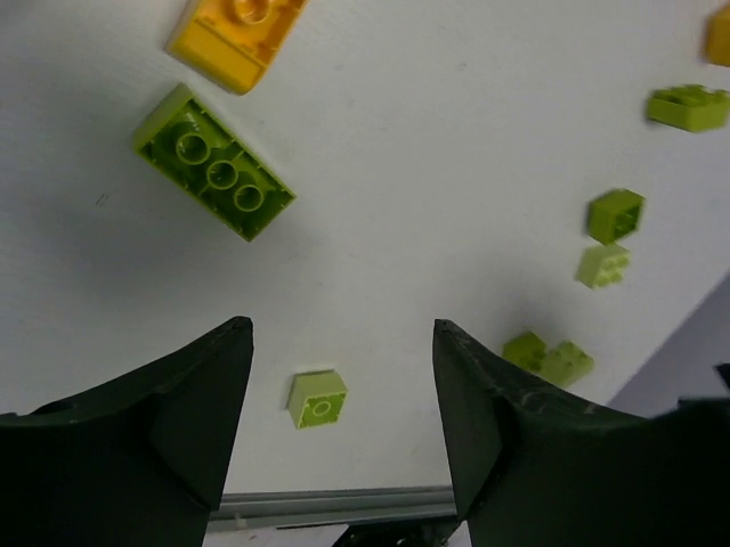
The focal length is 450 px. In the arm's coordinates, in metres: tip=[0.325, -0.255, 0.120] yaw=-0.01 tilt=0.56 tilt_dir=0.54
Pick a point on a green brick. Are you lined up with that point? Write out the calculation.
Green brick: at (180, 137)
Going straight down, the gripper lands at: (263, 225)
Offset right in the picture ≈ -0.027 m
Offset up in the picture ≈ 0.045 m
Picture right, in the arm's axes = (cos(yaw), sin(yaw)) = (cos(-0.01), sin(-0.01)) = (1.000, -0.010)
Picture up, in the arm's axes = (-sin(yaw), cos(yaw)) = (0.010, 1.000)
Move = offset right × picture right + offset up × picture up = -0.027 × (1.000, -0.010) + 0.045 × (0.010, 1.000) = (-0.027, 0.045) m
Goal = tip + move = (0.325, -0.255) + (-0.027, 0.045) = (0.298, -0.210) m
Distance to move = √((-0.027)² + 0.045²) = 0.052 m
Lined up (within 0.02 m)? 0.052 ≥ 0.02, so no
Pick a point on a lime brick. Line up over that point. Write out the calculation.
Lime brick: at (614, 213)
Going straight down, the gripper lands at: (263, 225)
Offset right in the picture ≈ 0.260 m
Offset up in the picture ≈ -0.050 m (measured parallel to the ground, though from here the point appears above the landing spot)
Picture right, in the arm's axes = (cos(yaw), sin(yaw)) = (cos(-0.01), sin(-0.01)) = (1.000, -0.010)
Picture up, in the arm's axes = (-sin(yaw), cos(yaw)) = (0.010, 1.000)
Move = offset right × picture right + offset up × picture up = 0.260 × (1.000, -0.010) + (-0.050) × (0.010, 1.000) = (0.260, -0.053) m
Goal = tip + move = (0.325, -0.255) + (0.260, -0.053) = (0.585, -0.308) m
Distance to move = √(0.260² + (-0.053)²) = 0.265 m
Already lined up (within 0.02 m)? 0.265 ≥ 0.02, so no
